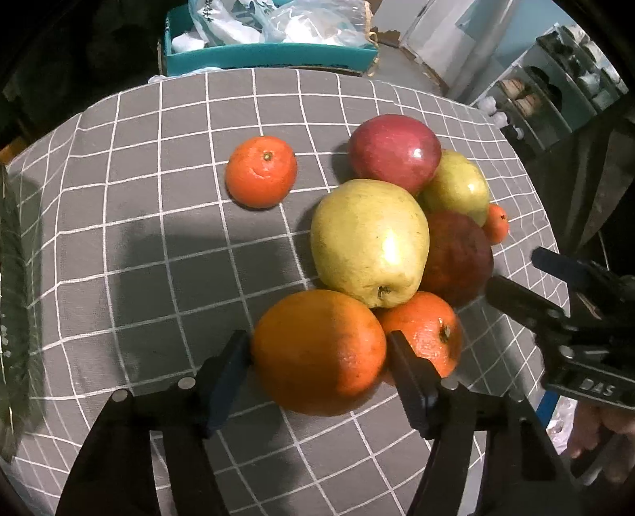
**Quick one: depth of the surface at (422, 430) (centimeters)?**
About 6.0 centimeters from the camera.

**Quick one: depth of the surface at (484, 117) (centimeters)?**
About 29.9 centimeters from the camera.

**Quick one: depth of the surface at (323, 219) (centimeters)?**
About 12.8 centimeters from the camera.

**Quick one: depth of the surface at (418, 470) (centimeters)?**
About 12.1 centimeters from the camera.

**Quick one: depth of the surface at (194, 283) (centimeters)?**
About 13.3 centimeters from the camera.

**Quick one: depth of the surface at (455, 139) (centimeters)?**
About 27.1 centimeters from the camera.

